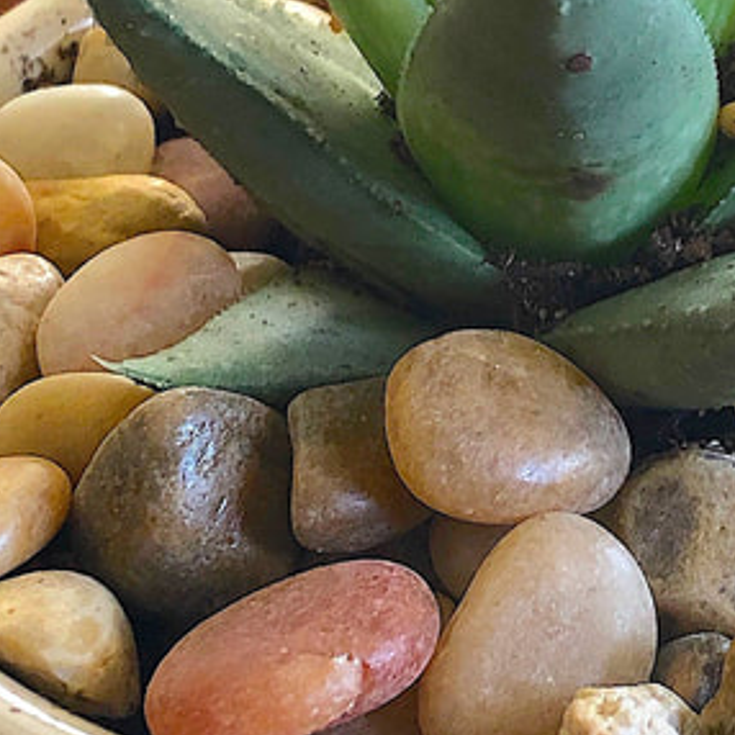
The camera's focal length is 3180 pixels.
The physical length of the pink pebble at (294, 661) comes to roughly 0.9 in.
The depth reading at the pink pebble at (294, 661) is 9.3 in.
